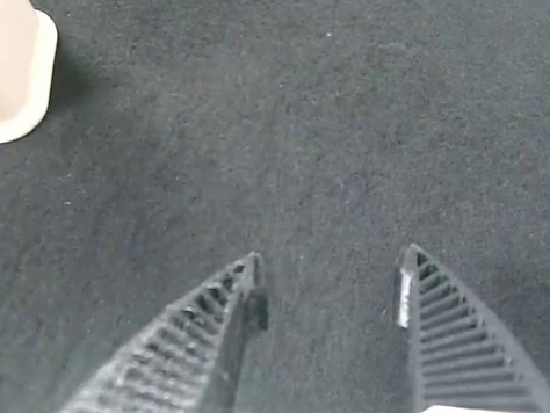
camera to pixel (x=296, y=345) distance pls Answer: It's roughly 8.2 inches from the lens.
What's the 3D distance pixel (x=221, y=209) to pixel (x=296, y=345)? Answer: Estimated: 2.6 inches.
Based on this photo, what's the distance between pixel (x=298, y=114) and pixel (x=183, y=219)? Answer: About 2.8 inches.
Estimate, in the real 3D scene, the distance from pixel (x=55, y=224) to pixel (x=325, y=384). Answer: About 5.2 inches.
